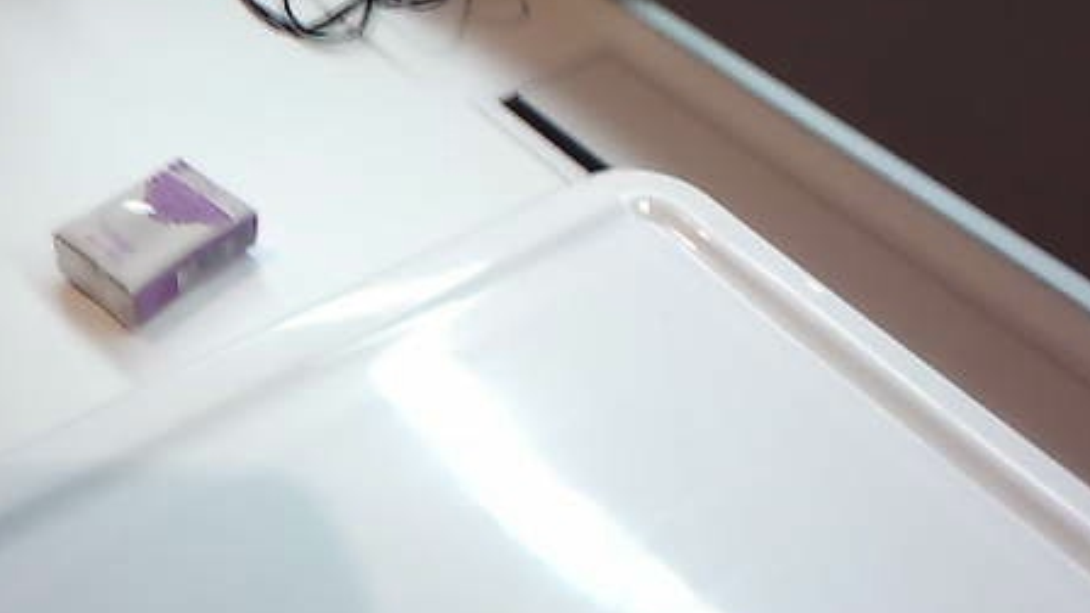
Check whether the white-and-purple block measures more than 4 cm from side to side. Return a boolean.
true
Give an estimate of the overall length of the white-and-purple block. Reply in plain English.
The estimate for the length of the white-and-purple block is 7.8 cm.
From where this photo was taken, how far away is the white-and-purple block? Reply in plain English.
The z-distance from the camera to the white-and-purple block is 49.1 cm.
